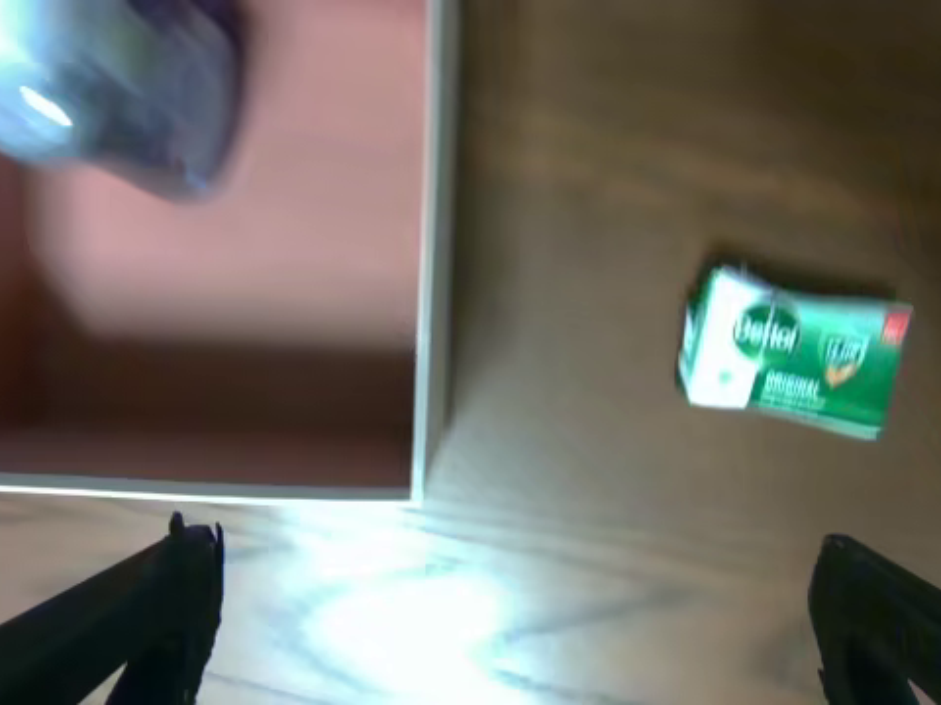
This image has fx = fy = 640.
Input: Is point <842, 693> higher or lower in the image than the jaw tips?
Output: lower
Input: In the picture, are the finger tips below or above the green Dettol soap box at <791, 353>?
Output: below
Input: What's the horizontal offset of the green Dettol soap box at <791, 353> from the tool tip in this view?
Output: 0.112 m to the right
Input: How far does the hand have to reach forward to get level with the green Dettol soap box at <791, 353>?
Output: ~0.164 m
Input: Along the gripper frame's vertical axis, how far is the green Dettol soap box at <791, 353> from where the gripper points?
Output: 0.038 m down
